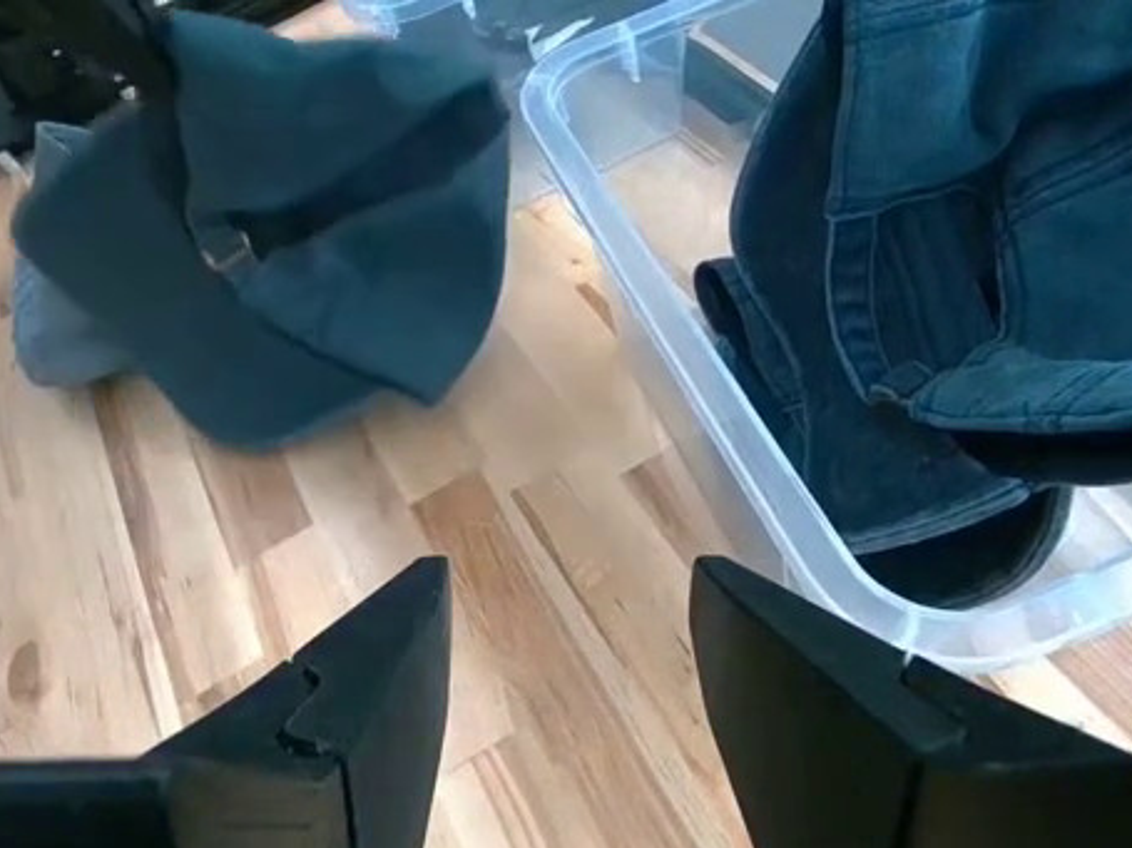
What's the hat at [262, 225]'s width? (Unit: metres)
The hat at [262, 225] measures 0.175 m across.
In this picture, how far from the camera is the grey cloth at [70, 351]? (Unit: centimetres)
The grey cloth at [70, 351] appears at a camera distance of 43.2 cm.
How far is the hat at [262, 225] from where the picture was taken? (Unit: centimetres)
The hat at [262, 225] appears at a camera distance of 35.2 cm.
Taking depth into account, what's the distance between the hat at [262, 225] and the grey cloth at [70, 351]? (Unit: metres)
In the real scene, the hat at [262, 225] and the grey cloth at [70, 351] are separated by 0.159 m, point to point.
